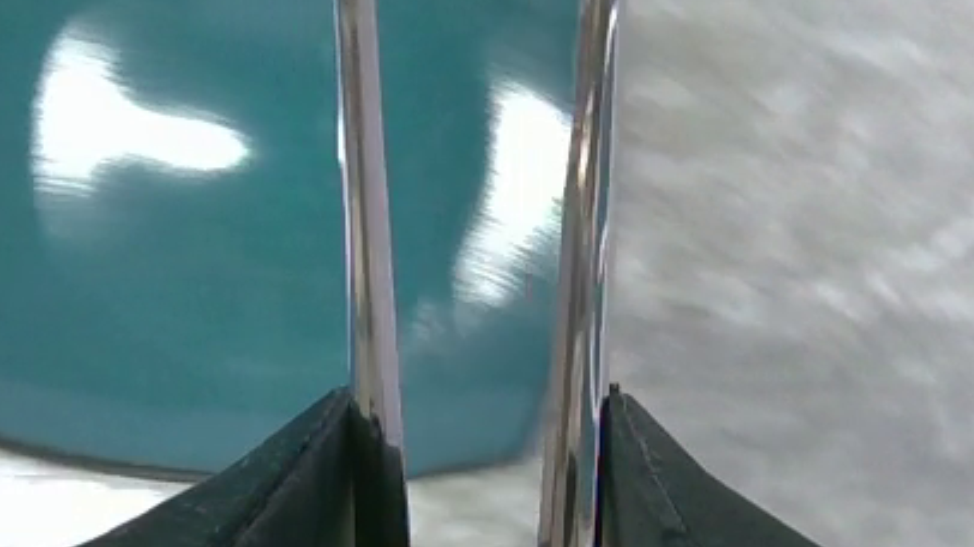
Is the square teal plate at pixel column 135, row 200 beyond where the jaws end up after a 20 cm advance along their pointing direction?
no
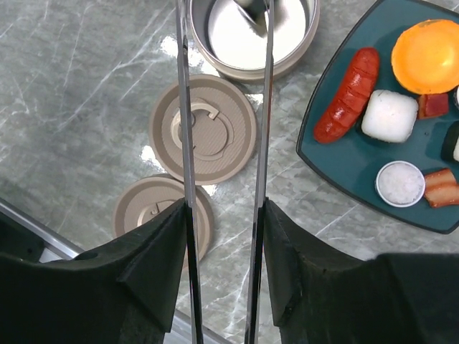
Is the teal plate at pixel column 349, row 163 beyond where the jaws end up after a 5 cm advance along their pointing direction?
yes
